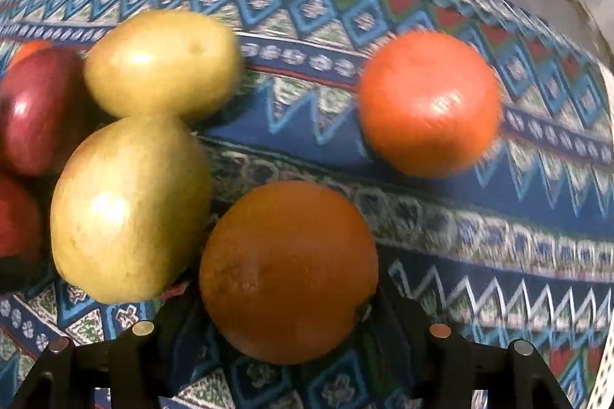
Working up from the photo's lower edge, would the apple near (43, 108) be met later than the yellowish fruit near (133, 190)?
Answer:
yes
Which way could the orange near (289, 263) slide in the image and risk hitting the yellowish fruit near (133, 190), right or left?
Answer:
left
I want a half-size crop that excludes the apple near (43, 108). Which half do I discard, left or right?
Answer:
left
To crop away whatever lies beyond the orange near (289, 263), on the side opposite the yellowish fruit near (133, 190), which edge of the image would you trim, right or left?
Answer:
right
